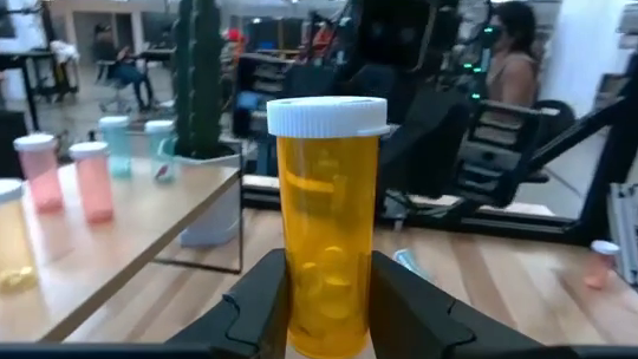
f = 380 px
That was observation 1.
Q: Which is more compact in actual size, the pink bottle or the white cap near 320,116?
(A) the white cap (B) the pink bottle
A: (A) the white cap
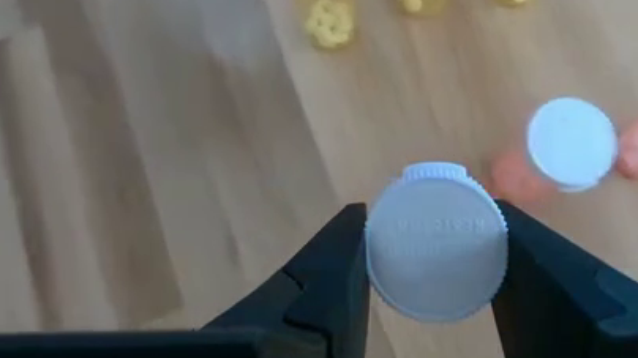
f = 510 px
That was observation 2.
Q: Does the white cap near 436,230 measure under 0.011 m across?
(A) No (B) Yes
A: (A) No
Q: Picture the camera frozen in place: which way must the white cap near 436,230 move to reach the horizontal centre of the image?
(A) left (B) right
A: (A) left
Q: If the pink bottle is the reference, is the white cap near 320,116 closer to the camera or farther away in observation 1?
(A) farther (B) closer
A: (B) closer
